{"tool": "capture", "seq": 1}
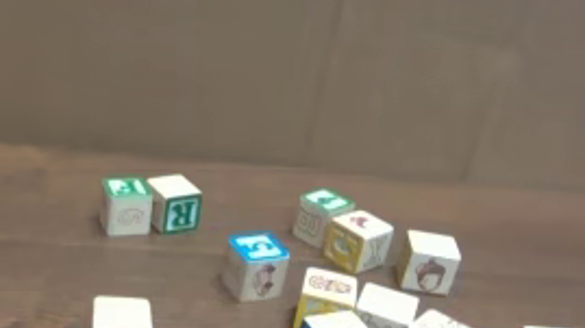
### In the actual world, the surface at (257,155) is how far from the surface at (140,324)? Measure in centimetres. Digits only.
31.6

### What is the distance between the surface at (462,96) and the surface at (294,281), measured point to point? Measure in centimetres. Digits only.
26.7

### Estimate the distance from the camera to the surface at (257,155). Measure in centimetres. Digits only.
63.7

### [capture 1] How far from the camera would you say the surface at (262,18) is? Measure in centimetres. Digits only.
59.0

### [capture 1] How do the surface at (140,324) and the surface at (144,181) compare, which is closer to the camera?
surface at (140,324)

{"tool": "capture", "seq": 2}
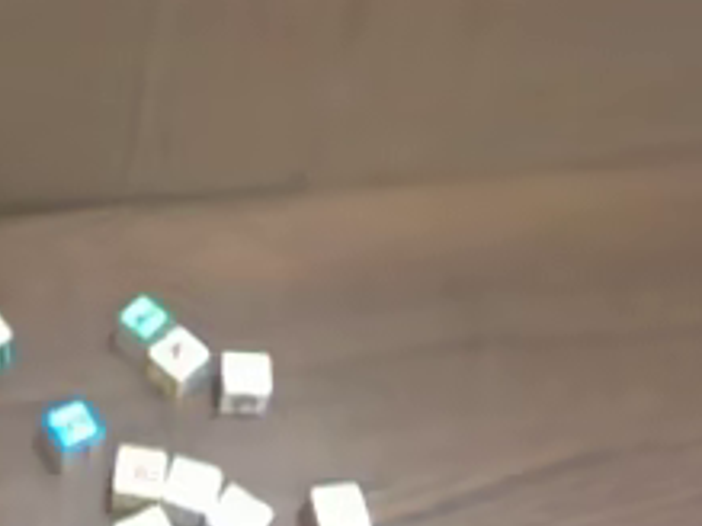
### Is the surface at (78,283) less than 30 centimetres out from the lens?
Nope.

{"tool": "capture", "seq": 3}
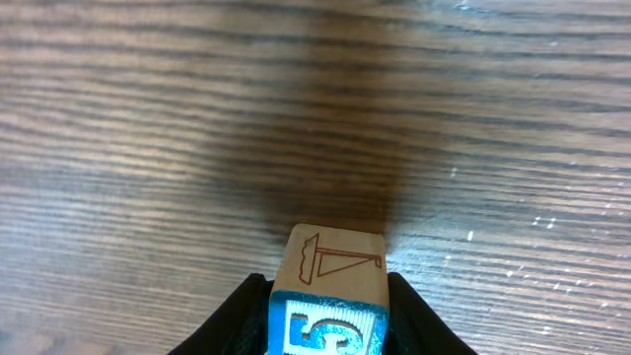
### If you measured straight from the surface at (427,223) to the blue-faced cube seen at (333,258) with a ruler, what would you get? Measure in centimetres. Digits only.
3.2

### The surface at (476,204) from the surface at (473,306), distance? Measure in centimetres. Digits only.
4.0

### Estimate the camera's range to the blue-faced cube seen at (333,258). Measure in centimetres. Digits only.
9.0

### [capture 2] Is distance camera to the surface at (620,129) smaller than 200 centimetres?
Yep.

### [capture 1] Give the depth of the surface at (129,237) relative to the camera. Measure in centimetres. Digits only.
47.1

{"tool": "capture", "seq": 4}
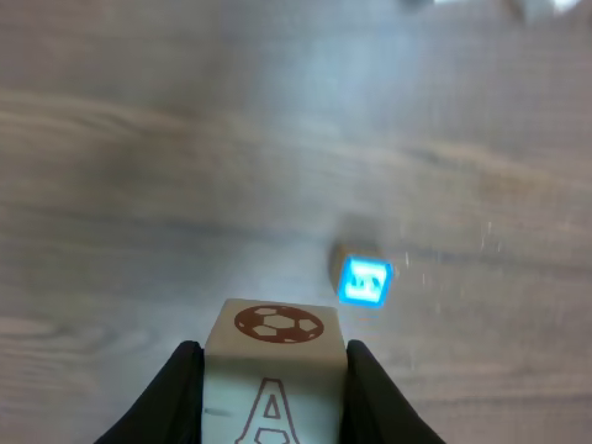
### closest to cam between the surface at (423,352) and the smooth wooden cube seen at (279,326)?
smooth wooden cube seen at (279,326)

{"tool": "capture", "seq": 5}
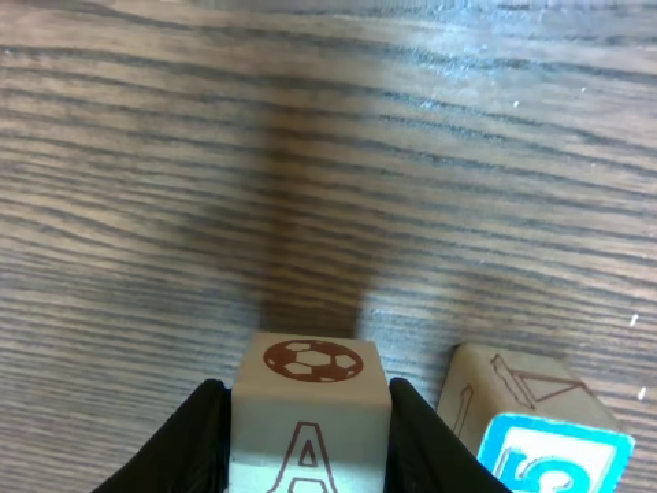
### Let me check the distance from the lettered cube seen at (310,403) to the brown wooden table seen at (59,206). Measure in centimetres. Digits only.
8.8

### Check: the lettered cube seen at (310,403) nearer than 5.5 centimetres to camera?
Nope.

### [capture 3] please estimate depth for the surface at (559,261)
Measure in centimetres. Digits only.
9.8

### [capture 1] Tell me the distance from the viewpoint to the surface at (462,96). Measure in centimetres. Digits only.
65.0

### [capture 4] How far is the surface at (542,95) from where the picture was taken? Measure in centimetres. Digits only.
26.2

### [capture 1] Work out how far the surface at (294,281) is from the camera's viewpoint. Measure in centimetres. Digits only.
46.1

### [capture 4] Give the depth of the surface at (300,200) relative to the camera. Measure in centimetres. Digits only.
26.6

